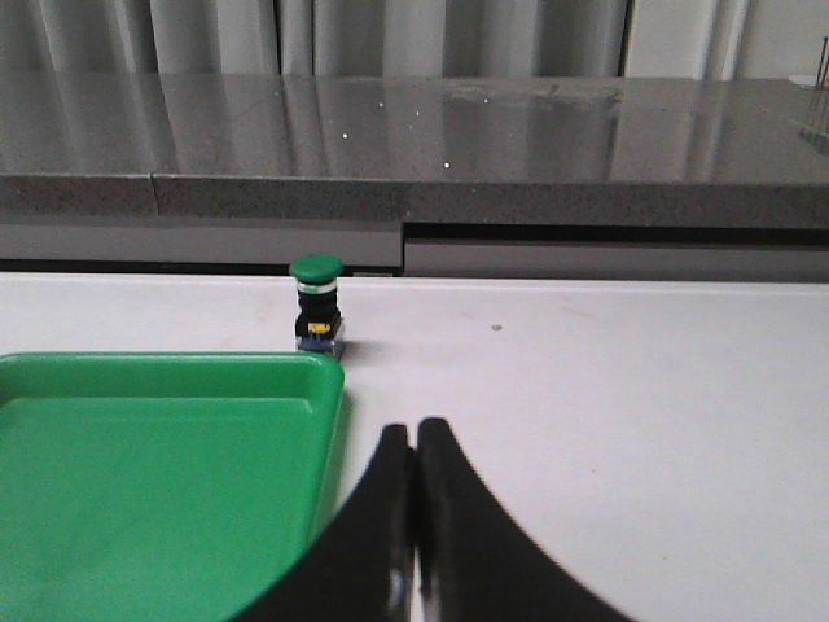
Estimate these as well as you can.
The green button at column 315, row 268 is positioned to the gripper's left.
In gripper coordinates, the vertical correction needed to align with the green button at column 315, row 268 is 0.07m down.
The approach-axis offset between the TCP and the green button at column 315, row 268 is 0.33m.
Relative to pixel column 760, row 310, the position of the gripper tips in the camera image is lower.
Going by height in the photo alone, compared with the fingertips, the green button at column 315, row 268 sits higher.
